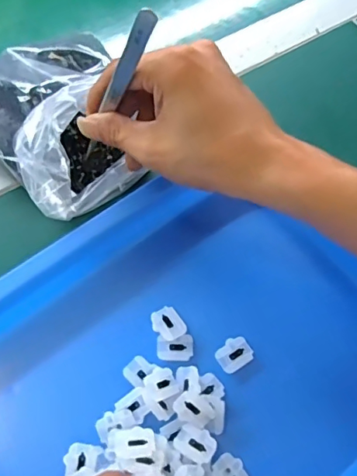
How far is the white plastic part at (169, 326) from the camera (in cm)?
31.4
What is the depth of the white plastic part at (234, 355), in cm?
30.9
